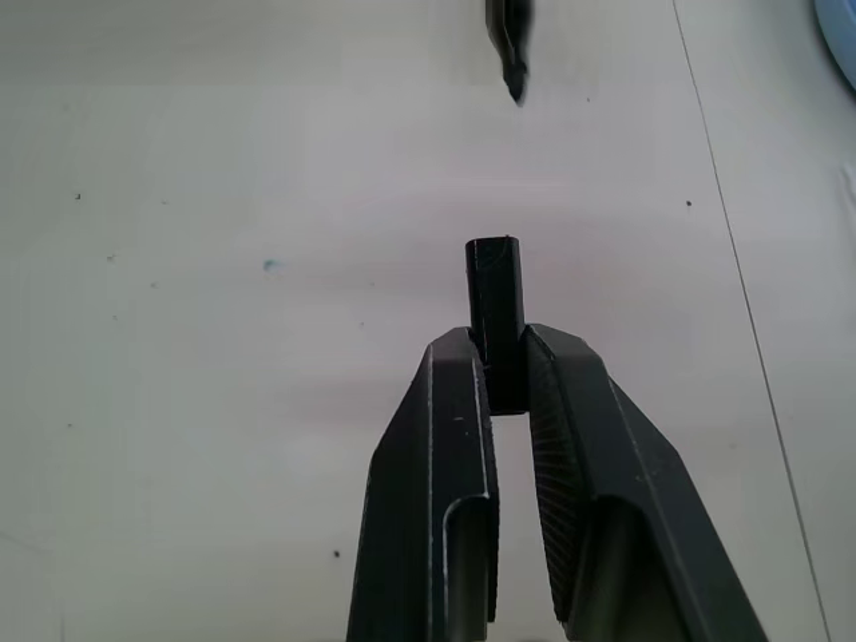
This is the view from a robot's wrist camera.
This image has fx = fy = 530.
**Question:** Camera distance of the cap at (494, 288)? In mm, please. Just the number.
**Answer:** 99

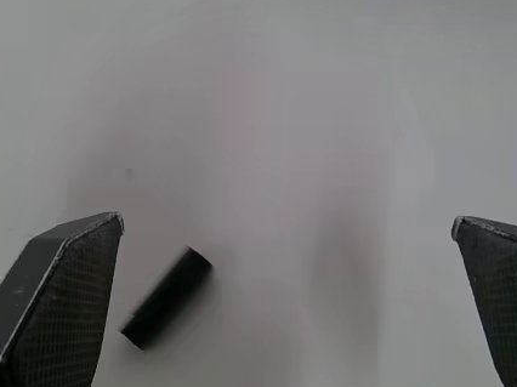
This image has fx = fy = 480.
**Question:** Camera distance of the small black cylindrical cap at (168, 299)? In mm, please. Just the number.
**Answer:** 142

